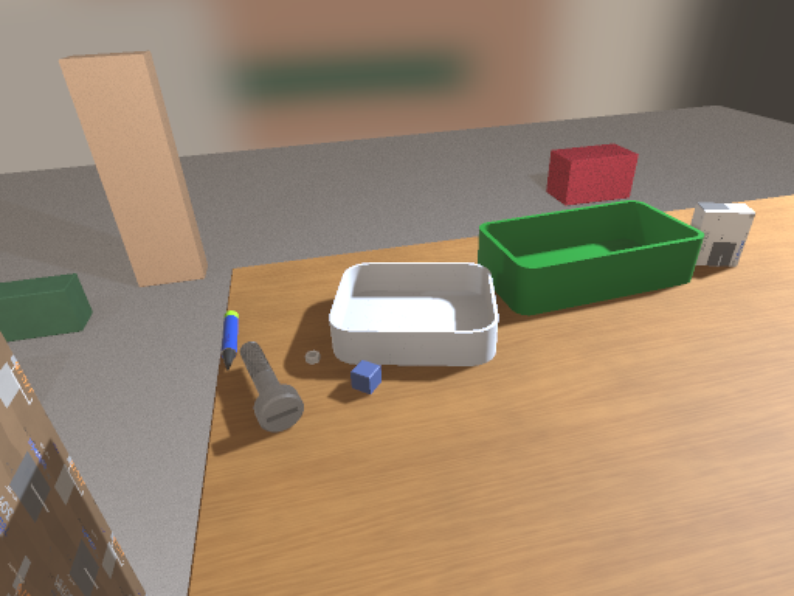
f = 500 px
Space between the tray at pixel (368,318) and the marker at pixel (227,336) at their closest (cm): 9.5 centimeters
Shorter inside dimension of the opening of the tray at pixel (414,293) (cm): 13.0 centimeters
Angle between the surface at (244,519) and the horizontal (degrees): 0 degrees
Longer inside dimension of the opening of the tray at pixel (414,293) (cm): 15.7 centimeters
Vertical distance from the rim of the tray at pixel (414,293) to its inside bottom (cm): 3.6 centimeters
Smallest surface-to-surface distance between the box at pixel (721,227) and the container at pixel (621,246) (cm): 2.0 centimeters
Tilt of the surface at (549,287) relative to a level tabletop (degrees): 90 degrees
